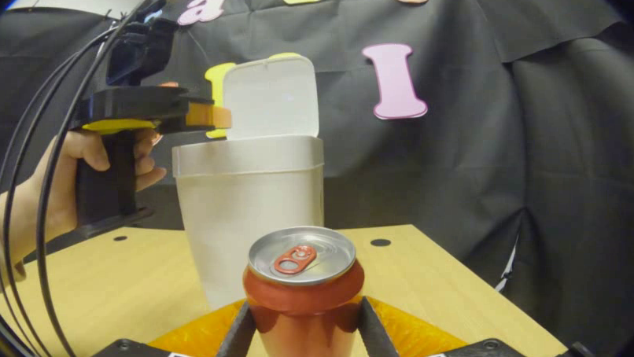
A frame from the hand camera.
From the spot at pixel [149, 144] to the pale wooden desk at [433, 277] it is 49.4 centimeters.
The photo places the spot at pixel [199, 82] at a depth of 77.7 centimeters.
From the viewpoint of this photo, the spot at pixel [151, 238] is 69.3 centimeters away.
